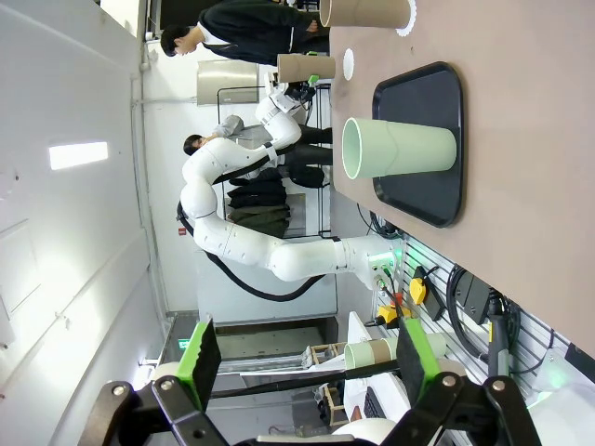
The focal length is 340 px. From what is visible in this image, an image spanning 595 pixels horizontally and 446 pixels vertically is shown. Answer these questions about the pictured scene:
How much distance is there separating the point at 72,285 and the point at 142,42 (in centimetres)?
373.1

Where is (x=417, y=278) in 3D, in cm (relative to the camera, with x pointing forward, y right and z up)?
(84.6, 31.0, -12.3)

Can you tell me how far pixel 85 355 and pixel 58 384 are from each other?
21.54 inches

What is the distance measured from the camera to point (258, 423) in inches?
114.11

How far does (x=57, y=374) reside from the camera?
199.6 centimetres

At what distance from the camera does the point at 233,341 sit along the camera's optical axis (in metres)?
5.037

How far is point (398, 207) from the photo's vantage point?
65.9 cm

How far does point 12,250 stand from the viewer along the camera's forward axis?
1709 mm

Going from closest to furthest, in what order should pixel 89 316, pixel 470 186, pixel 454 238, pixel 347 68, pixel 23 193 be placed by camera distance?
1. pixel 470 186
2. pixel 454 238
3. pixel 347 68
4. pixel 23 193
5. pixel 89 316

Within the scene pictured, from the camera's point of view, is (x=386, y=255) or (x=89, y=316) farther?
(x=89, y=316)

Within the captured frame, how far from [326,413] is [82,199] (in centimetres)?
316.8

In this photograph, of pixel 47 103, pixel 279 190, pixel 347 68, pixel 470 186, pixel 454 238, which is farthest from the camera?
pixel 279 190

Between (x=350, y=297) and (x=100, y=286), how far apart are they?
112.50 inches

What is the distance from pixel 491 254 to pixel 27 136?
2.833m

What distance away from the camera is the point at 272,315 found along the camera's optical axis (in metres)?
4.682

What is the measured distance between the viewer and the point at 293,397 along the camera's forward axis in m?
3.144

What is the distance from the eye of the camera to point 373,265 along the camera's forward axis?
1.016 m

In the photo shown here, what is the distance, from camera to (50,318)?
6.853 feet

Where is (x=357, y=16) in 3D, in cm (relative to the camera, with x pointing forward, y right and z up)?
(50.1, 10.1, 37.7)

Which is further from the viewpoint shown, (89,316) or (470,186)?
(89,316)

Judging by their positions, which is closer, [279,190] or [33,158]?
[33,158]

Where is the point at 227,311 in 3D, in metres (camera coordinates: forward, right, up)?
(4.612, -1.023, -1.132)

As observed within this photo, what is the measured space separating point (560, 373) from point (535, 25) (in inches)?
19.46
